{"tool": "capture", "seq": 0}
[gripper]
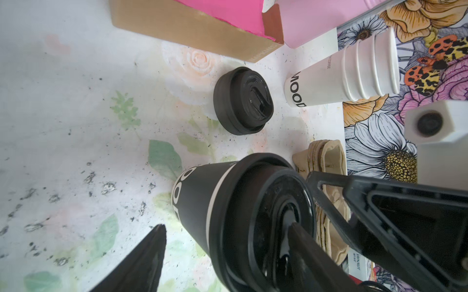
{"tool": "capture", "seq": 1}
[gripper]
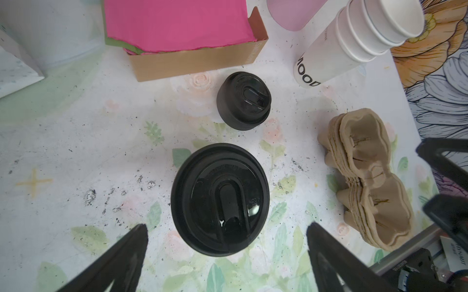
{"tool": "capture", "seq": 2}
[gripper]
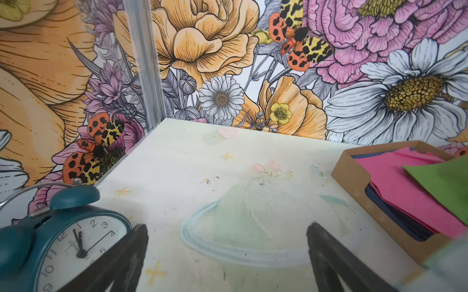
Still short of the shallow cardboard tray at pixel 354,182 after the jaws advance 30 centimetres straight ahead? No
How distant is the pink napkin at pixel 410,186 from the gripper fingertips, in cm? About 33 centimetres
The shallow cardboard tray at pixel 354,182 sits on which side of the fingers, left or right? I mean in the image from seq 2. Right
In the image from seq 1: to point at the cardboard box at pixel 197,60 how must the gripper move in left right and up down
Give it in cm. 5 centimetres left / 8 centimetres up
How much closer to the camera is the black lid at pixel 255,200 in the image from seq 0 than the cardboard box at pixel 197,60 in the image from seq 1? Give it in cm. 16 centimetres
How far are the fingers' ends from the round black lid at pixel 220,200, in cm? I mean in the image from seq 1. About 4 centimetres
